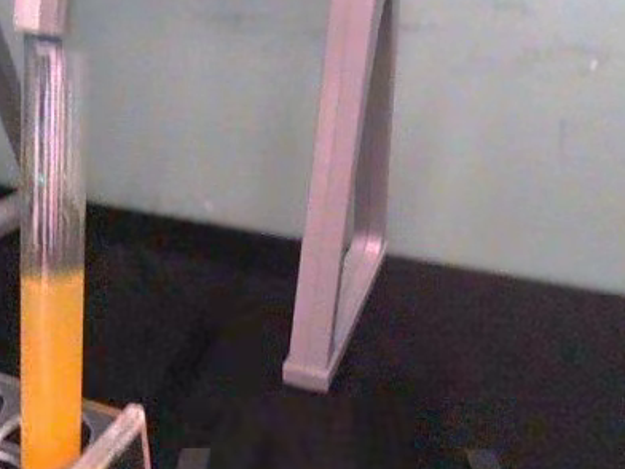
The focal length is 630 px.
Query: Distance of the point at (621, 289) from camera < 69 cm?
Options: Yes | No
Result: Yes
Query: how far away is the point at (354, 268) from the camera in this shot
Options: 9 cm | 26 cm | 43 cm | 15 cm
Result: 43 cm
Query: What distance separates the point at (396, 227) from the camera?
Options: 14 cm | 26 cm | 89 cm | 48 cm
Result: 48 cm
